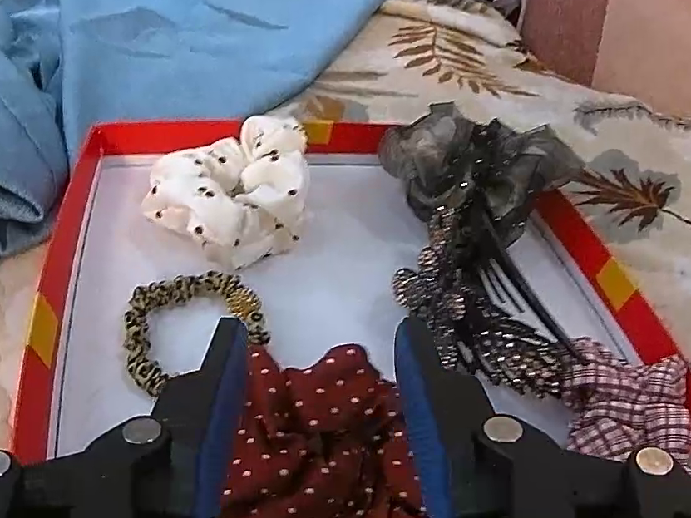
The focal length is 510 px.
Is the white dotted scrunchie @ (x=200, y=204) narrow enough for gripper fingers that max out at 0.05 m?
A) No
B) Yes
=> A
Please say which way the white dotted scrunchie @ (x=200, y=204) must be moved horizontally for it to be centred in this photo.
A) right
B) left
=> A
